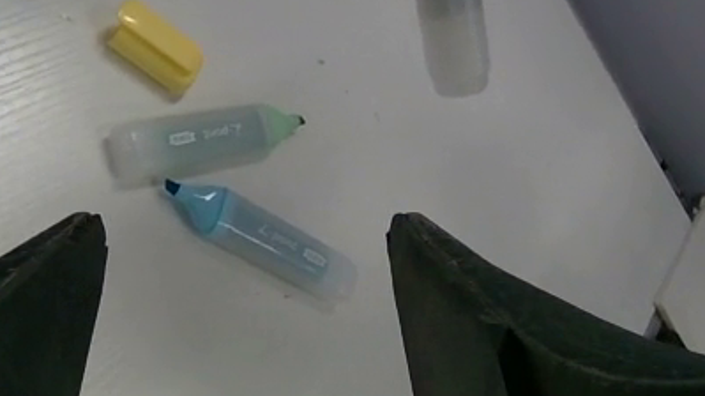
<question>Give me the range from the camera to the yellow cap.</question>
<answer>29.3 cm</answer>
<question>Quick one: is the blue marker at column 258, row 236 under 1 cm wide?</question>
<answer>no</answer>
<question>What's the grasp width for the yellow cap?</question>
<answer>2.4 cm</answer>
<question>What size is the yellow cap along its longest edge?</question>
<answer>4.2 cm</answer>
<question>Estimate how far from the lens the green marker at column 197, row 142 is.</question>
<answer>29.5 cm</answer>
